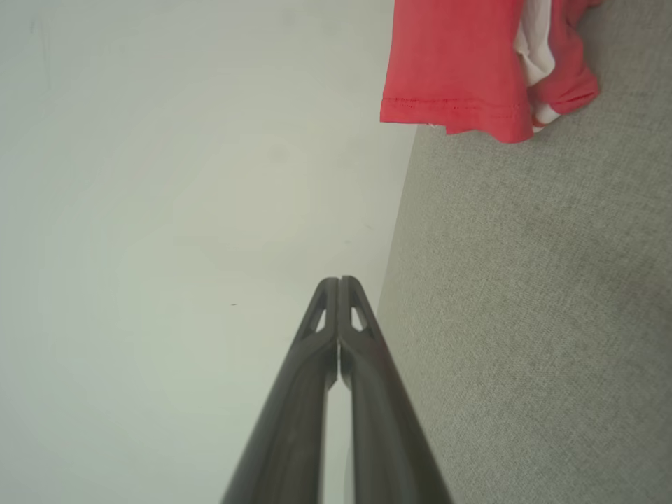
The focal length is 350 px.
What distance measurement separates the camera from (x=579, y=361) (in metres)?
0.157

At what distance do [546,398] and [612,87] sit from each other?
0.159 m

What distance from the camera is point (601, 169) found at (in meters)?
0.161

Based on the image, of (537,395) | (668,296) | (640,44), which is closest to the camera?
(668,296)

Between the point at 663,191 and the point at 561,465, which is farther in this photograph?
the point at 561,465

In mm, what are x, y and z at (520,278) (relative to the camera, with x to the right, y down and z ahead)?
(113, 16, 205)

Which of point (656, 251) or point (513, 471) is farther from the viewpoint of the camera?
point (513, 471)

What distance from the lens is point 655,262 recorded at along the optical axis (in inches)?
5.08

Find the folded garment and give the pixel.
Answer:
(458, 63)

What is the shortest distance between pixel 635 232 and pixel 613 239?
1.1 cm

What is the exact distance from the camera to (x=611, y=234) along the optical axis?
0.492 feet

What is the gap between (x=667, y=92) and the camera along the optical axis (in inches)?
5.28

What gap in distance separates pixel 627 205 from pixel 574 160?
0.044 meters

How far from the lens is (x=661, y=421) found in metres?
0.118

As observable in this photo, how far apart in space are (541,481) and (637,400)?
0.074 metres

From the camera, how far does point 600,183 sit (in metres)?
0.160

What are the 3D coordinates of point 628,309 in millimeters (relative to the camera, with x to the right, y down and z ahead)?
(124, 24, 137)

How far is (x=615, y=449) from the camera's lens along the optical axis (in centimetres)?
13.2
